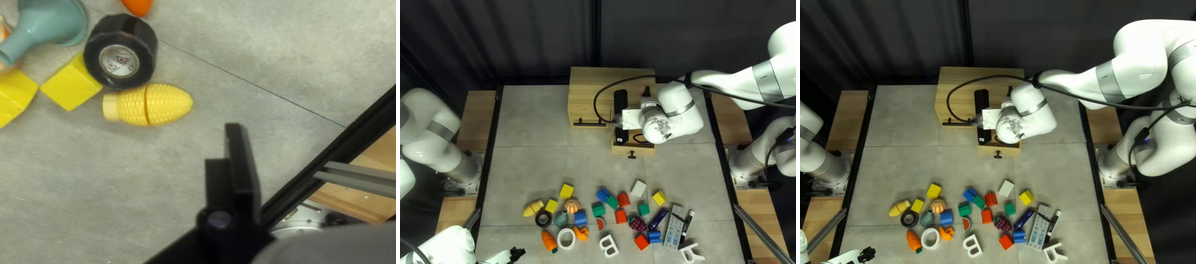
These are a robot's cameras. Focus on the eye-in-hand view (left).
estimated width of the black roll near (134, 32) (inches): 2.2
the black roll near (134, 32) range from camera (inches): 12.8
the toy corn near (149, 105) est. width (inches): 1.5
